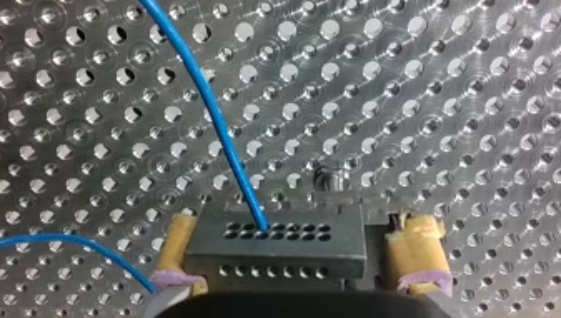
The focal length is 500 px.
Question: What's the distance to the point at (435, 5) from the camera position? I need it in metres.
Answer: Around 0.226 m.

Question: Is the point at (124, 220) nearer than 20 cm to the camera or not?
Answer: no

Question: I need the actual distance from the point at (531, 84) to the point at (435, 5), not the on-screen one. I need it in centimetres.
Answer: Approximately 6.3 cm.

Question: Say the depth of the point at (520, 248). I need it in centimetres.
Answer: 28.2 cm, roughly.

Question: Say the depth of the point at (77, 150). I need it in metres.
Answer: Estimated at 0.270 m.

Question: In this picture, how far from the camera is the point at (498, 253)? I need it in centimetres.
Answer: Looks like 28.4 cm.

